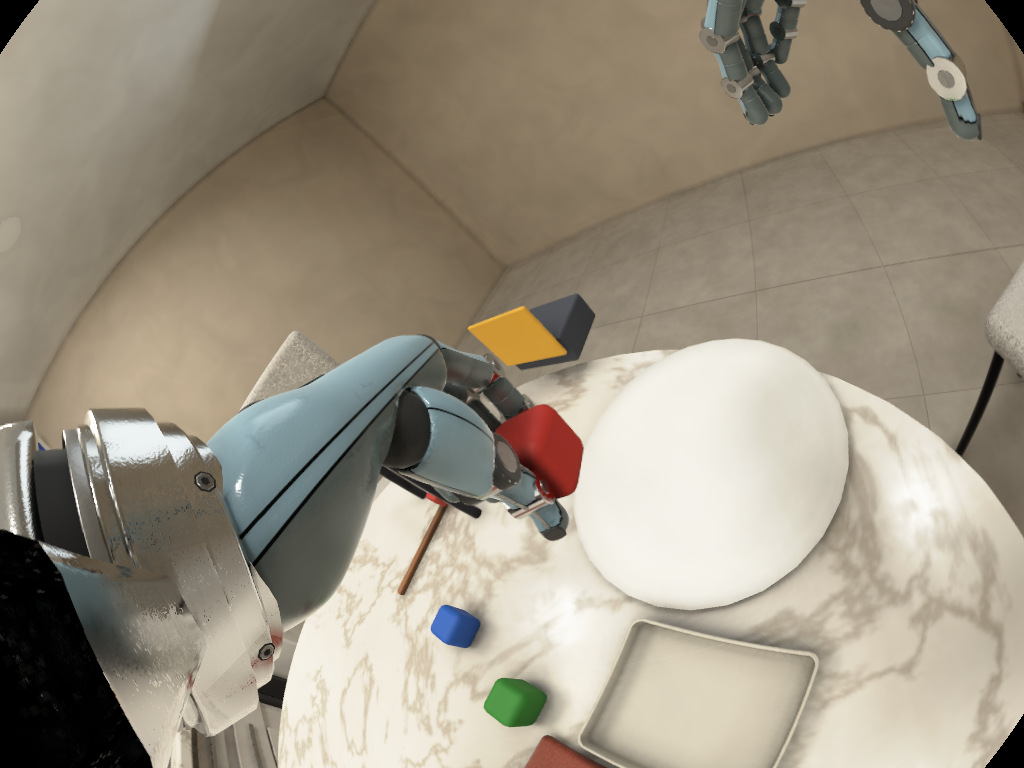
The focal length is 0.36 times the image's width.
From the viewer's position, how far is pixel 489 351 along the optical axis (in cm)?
273.0

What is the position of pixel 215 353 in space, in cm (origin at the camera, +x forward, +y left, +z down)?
(194.1, 203.6, -20.9)

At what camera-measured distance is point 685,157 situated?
1990mm

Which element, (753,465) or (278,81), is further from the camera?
(278,81)

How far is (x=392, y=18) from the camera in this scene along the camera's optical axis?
5.484ft

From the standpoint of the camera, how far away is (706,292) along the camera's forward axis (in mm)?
1509

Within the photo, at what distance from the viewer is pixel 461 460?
11.6 cm

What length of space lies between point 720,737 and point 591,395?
0.404 meters

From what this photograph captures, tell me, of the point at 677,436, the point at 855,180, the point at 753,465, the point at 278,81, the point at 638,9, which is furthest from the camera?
the point at 278,81

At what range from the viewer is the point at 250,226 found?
2.109m

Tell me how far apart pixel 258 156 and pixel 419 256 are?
1.758m

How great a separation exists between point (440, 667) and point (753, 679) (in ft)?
1.102

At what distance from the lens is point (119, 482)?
27 mm

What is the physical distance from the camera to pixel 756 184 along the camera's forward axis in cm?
166.9

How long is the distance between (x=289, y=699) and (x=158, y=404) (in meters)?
2.281

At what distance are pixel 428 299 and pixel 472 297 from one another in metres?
0.484

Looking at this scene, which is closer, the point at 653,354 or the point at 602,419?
the point at 602,419

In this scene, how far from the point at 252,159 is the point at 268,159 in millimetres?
143

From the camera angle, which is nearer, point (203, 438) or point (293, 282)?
point (203, 438)

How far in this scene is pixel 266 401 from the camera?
69 mm

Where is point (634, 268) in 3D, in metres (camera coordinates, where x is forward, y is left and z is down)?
(2.058, -0.739, -0.697)

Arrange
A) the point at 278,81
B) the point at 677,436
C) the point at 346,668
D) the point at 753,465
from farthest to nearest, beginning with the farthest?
1. the point at 278,81
2. the point at 346,668
3. the point at 677,436
4. the point at 753,465

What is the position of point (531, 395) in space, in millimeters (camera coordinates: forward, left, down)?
(563, -30, 18)
